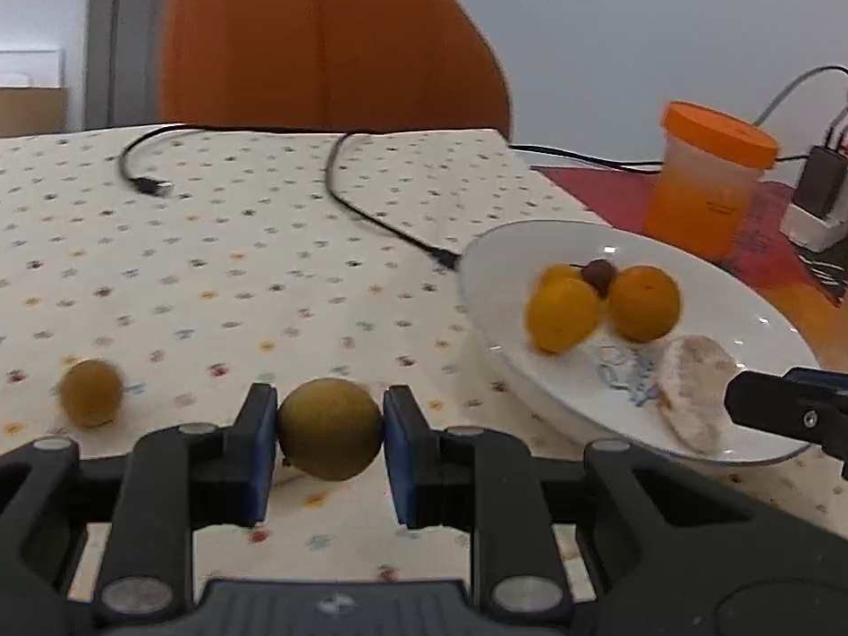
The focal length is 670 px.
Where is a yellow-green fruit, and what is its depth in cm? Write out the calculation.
Location: (328, 422)
Opposite edges: (330, 378), (330, 480)
Size in the image = 480 - 378 = 102 px
Physical size ≈ 2.1 cm
Depth = focal length × physical size / size in the image = 670 × 2.1 / 102 = 13.8 cm
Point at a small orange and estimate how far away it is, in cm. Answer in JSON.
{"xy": [646, 301], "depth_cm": 32.8}
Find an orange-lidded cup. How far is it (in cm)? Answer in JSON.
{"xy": [716, 156], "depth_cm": 43.9}
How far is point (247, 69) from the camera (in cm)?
62.7
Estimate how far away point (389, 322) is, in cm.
33.7
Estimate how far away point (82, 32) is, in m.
1.534
